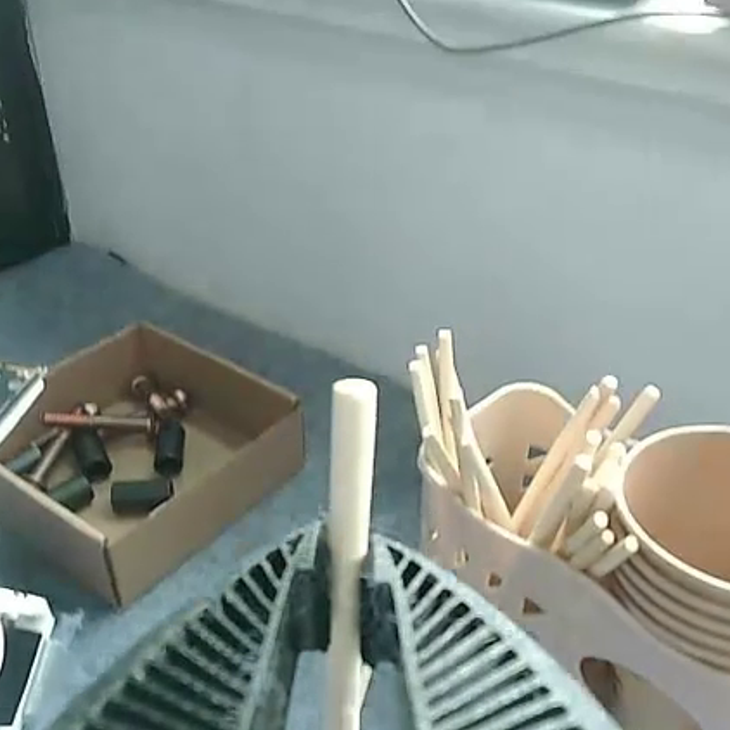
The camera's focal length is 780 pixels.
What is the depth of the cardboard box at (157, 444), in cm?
49.9
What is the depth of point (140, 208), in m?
0.698
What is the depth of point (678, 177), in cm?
41.2
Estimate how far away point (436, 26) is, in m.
0.417
